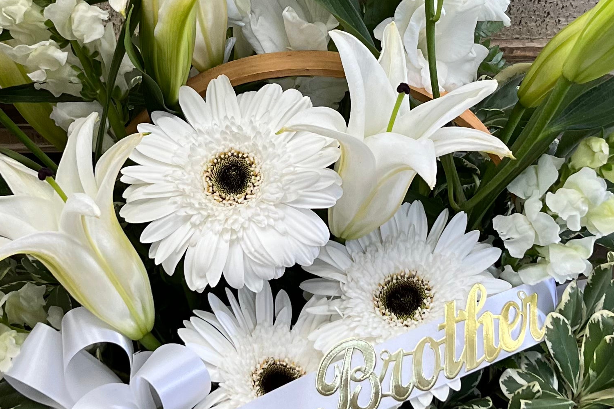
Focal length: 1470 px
The white gerbera daisy seen at 232,184 is approximately 10.9 cm in width.
Looking through the camera, the white lily flower seen at 68,230 is about 75.2 cm away.
The camera depth at the white gerbera daisy seen at 232,184 is 76.2 cm.
